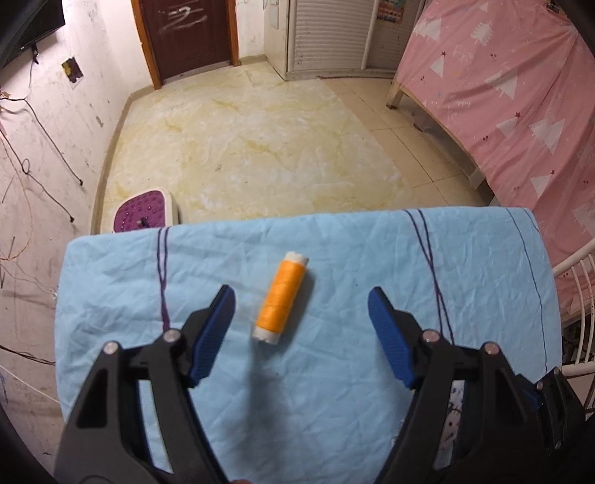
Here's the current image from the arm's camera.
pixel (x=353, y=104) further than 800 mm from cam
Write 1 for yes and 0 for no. 1
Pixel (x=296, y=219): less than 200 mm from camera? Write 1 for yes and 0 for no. 1
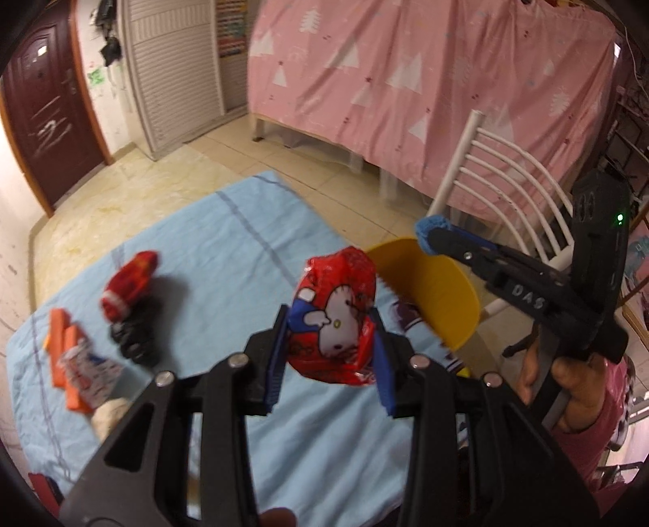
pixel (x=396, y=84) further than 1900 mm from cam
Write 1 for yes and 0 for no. 0
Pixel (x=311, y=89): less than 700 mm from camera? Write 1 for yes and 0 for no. 0
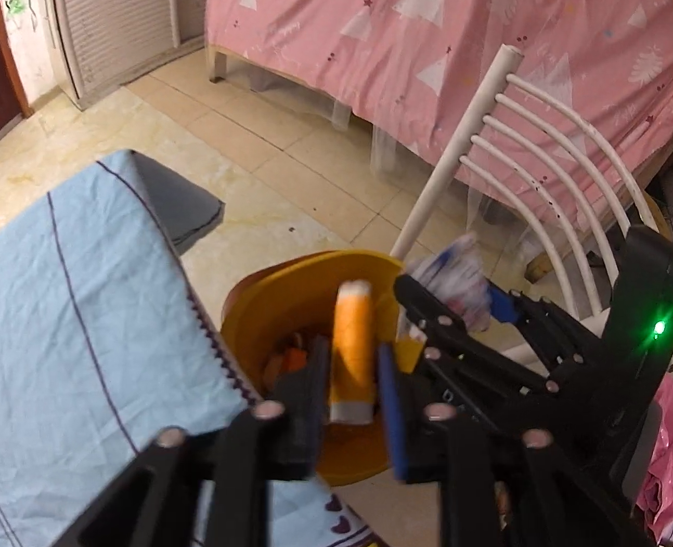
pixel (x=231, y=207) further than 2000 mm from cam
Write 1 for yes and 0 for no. 0
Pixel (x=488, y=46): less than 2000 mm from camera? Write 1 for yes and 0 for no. 1
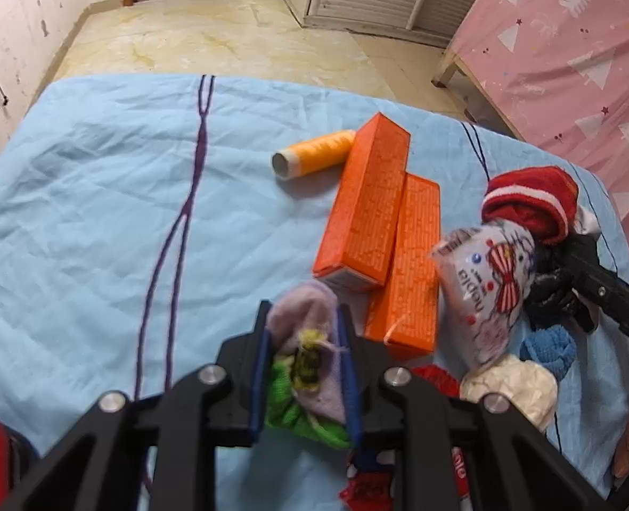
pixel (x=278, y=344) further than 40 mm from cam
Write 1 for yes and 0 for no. 1
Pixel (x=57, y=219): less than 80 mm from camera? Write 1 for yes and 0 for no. 0
